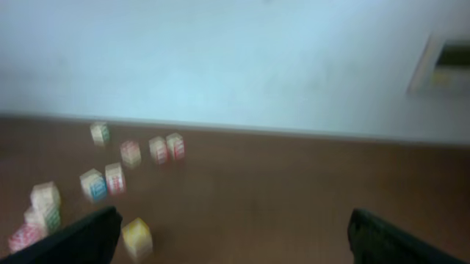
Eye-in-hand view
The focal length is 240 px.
Question: Sideways move to line up with the red-edged block at column 28, row 235, please. (Unit: centimeters) Roughly is fine. Format: JSON Count right as positive.
Answer: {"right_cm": -31}

Question: Please estimate how far the red-edged block at column 28, row 235 lies ahead of the gripper tips along its pointing axis. (Unit: centimeters) Roughly is fine. Format: JSON
Answer: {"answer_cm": 18}

Question: In the wrist cam, what up/down offset separates the end effector's pointing axis from the red-edged block at column 28, row 235? (Unit: centimeters) Roughly is fine. Format: JSON Count down as positive.
Answer: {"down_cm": 22}

